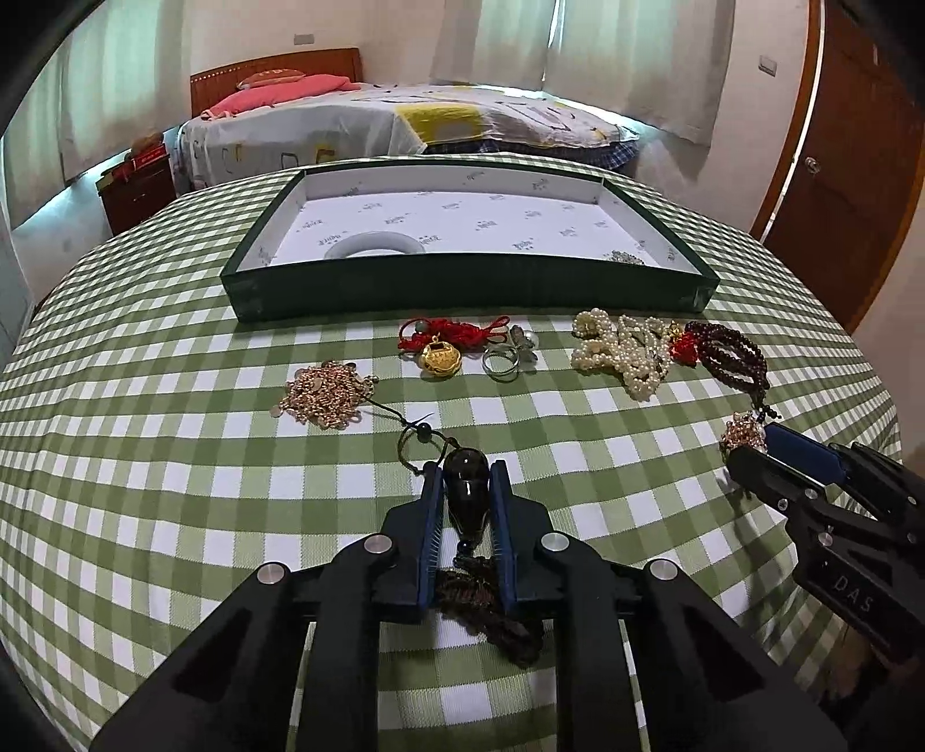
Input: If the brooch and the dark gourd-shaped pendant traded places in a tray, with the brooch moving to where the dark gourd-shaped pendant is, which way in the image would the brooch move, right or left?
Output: left
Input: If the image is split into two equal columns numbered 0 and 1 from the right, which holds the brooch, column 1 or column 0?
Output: column 0
